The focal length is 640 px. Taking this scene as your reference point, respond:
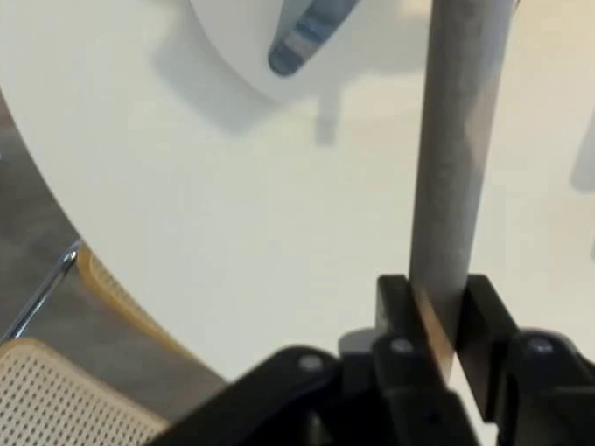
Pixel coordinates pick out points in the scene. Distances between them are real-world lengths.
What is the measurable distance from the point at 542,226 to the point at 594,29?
6.32 inches

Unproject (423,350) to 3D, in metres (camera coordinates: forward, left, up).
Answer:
(0.125, -0.025, -0.025)

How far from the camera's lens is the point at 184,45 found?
445mm

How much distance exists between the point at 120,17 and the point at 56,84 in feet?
0.254

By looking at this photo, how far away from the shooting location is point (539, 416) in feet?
0.345

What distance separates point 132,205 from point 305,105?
0.607 feet

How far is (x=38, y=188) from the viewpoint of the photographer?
158.0cm

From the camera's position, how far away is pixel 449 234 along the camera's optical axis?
0.147 meters

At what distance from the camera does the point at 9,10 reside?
0.447 meters

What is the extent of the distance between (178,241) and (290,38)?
0.232 meters

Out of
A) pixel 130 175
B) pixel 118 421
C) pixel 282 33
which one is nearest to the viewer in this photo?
pixel 282 33

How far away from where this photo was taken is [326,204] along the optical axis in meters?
0.515

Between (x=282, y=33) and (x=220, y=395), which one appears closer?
(x=220, y=395)

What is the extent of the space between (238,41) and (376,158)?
134 millimetres

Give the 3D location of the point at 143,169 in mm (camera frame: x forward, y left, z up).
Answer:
(516, 122, 43)

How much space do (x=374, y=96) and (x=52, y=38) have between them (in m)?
0.227

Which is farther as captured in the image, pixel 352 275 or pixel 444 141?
pixel 352 275

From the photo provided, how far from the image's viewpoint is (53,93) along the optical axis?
48.2 centimetres

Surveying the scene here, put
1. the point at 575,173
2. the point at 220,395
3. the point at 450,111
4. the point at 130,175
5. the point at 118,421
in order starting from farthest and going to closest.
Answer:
the point at 118,421
the point at 130,175
the point at 575,173
the point at 450,111
the point at 220,395

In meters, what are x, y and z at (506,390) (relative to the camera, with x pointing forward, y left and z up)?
(0.125, -0.041, -0.033)

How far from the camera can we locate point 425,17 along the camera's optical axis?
0.397m

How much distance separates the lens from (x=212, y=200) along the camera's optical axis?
0.528 metres
